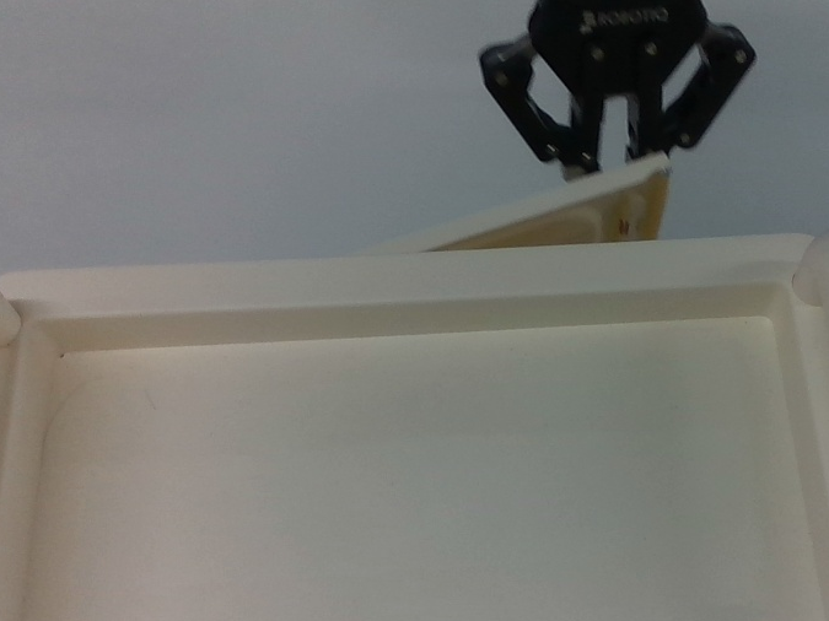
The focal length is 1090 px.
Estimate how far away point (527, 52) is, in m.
0.51
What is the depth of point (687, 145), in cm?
55.0
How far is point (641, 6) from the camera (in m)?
0.47
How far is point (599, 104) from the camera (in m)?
0.52
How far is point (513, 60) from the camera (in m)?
0.52
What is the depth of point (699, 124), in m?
0.54
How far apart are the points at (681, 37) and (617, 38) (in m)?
0.03
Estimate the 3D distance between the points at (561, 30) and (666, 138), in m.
0.08
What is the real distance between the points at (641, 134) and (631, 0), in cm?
8.3
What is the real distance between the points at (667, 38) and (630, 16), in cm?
2.1
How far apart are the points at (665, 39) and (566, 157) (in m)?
0.08
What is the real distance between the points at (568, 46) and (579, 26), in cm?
1.0
